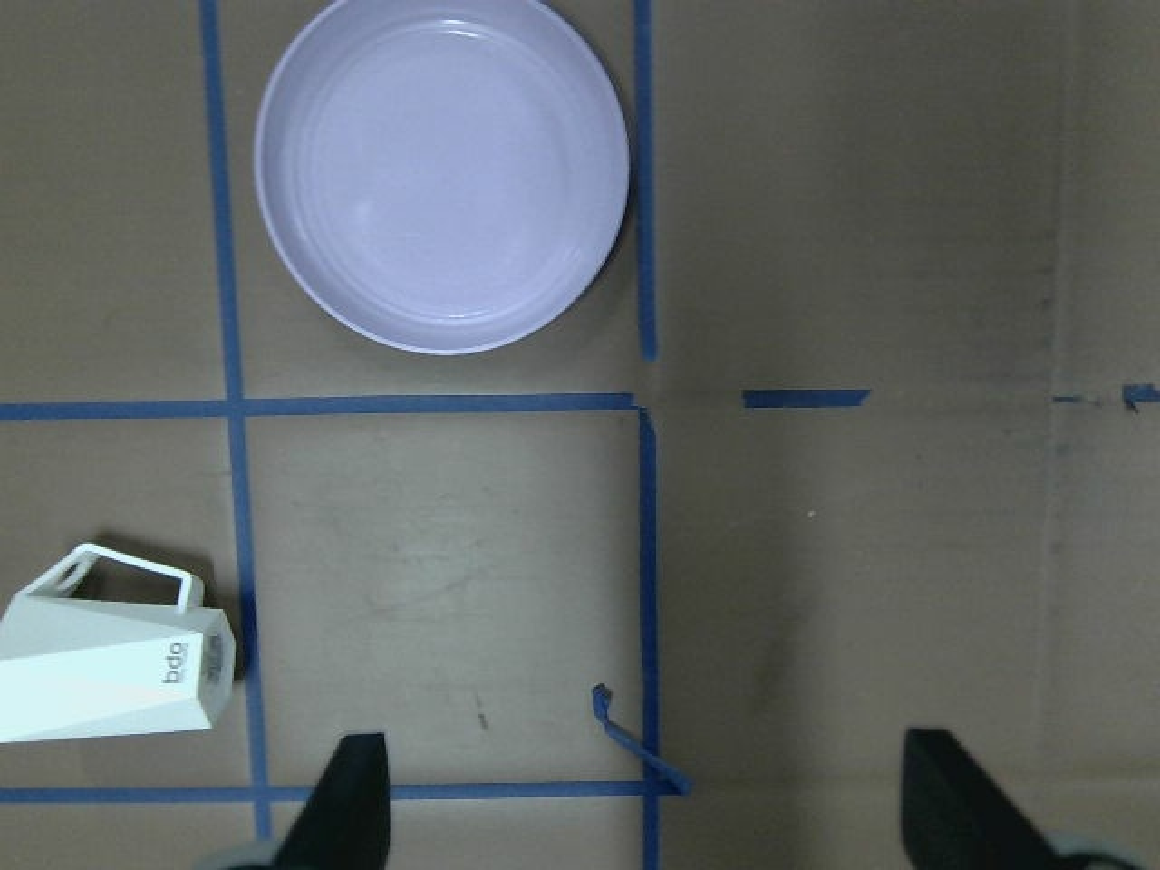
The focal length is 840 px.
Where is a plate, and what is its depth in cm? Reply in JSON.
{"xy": [441, 144], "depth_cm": 46.7}
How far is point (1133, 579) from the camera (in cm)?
50.5
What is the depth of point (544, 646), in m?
0.507
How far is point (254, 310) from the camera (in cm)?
48.1
